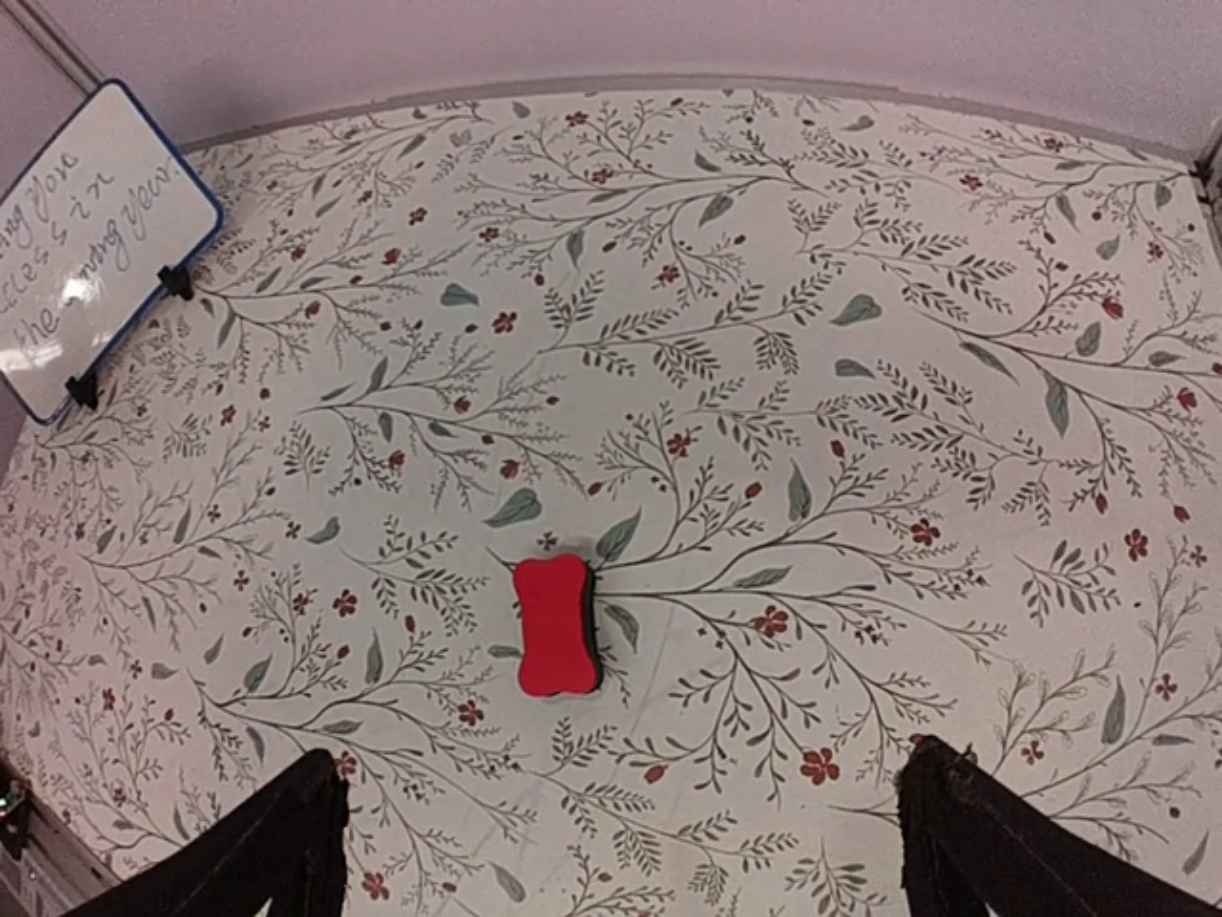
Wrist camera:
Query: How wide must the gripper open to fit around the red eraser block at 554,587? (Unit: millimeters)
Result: 34 mm.
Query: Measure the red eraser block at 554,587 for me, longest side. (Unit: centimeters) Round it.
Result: 7 cm.
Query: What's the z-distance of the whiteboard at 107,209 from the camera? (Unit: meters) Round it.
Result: 0.45 m.
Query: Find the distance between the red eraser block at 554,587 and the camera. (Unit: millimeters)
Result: 315 mm.
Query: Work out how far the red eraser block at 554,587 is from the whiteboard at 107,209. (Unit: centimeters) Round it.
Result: 55 cm.
